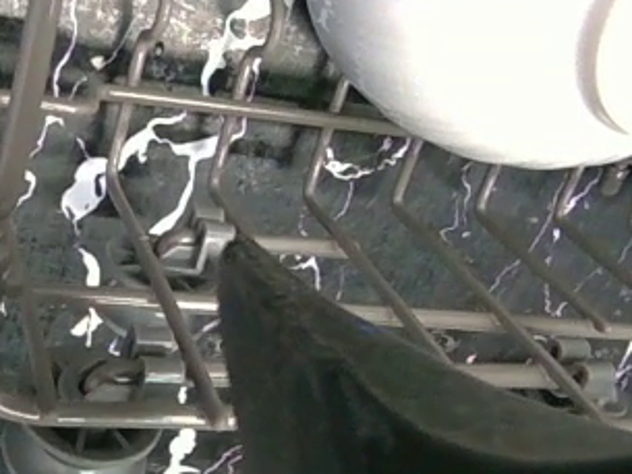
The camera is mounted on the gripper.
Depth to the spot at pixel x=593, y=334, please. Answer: 30.7 cm.
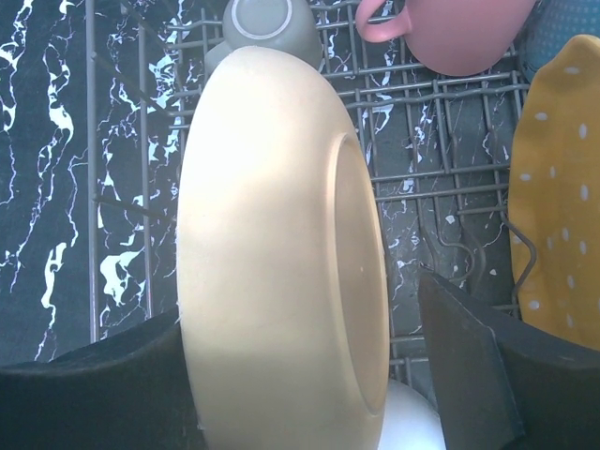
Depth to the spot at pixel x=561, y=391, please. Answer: 5.3 cm.
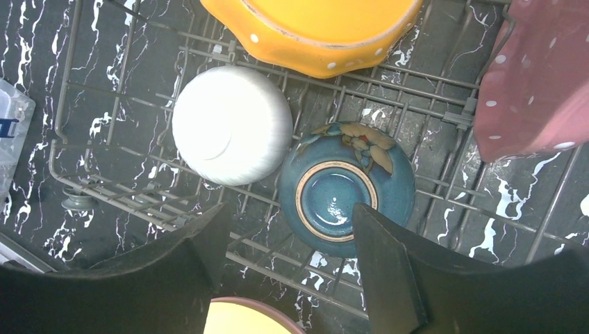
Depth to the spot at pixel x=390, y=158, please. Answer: 22.8 cm.
